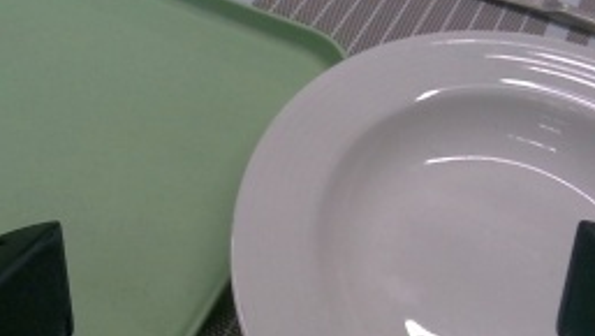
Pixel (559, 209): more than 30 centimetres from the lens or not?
No
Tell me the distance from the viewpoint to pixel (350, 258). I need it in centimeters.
19.7 centimetres
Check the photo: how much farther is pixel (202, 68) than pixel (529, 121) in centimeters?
3.6 centimetres
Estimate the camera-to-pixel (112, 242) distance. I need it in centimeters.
20.8 centimetres
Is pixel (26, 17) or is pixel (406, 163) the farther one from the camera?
Pixel (26, 17)
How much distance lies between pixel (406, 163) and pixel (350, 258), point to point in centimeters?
5.2 centimetres
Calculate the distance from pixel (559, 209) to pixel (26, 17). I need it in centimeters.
29.2 centimetres
